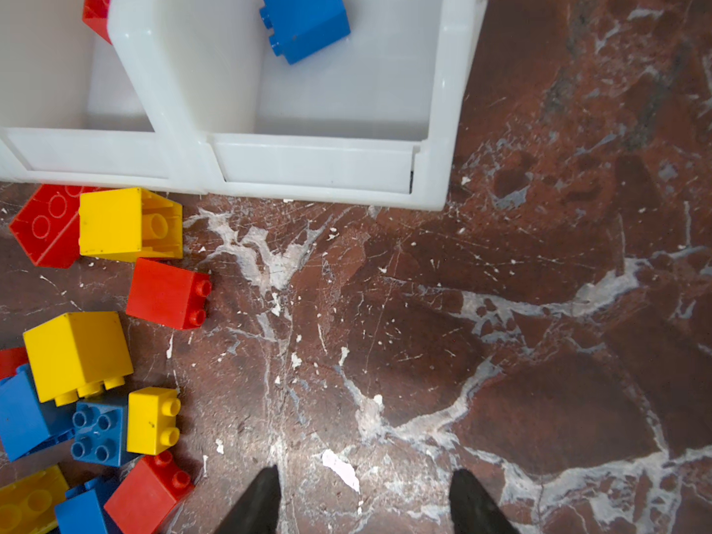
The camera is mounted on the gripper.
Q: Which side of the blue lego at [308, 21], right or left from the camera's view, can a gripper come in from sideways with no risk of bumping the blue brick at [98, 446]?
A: Right
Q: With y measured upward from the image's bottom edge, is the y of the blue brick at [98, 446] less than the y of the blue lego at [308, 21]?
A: Yes
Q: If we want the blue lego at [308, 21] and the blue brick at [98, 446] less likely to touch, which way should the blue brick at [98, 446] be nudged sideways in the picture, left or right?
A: Left
